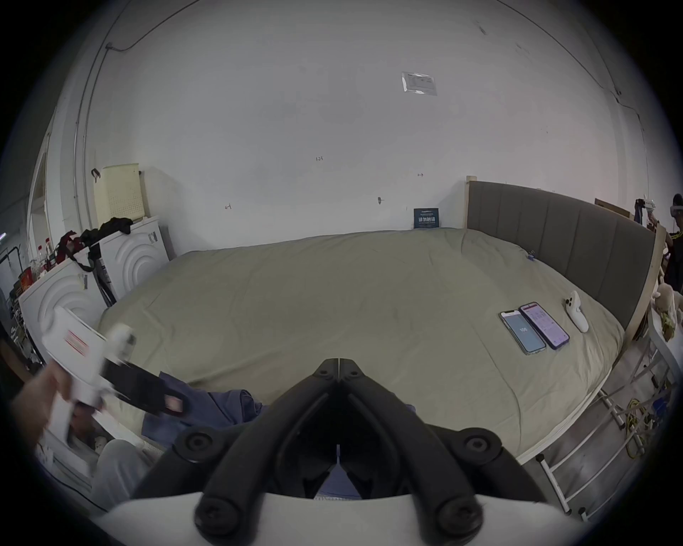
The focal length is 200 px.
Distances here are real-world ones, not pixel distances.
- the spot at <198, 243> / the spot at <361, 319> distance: 1.39 m.
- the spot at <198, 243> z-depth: 1.24 m.
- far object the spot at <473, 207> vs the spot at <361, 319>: The spot at <473, 207>.
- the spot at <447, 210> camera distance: 1.18 m.
